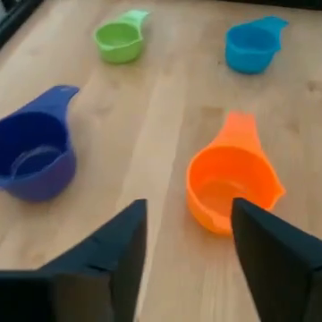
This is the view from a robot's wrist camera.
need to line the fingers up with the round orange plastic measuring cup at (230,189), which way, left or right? right
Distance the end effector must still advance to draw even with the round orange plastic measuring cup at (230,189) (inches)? 6.8
